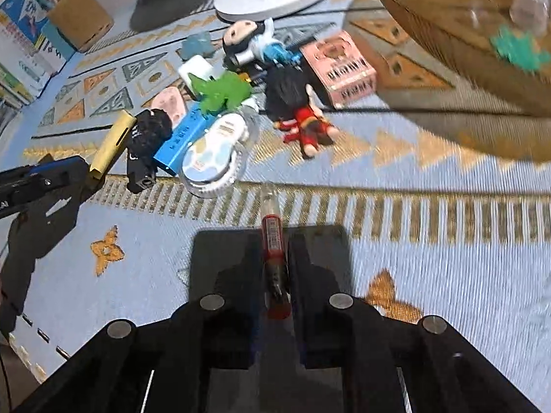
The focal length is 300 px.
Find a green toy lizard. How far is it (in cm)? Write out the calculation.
Position in the image: (227, 91)
Edges: (194, 94), (251, 90)
Size in pixels = √((251 − 194)² + (94 − 90)²) = 57 px
Actual size ≈ 4.4 cm
Distance = focal length × actual size ÷ size in pixels = 300 × 4.4 ÷ 57 = 23.2 cm
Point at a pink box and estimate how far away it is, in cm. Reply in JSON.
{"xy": [345, 73], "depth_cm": 19.1}
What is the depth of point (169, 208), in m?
0.208
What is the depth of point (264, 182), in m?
0.192
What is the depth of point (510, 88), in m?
0.106
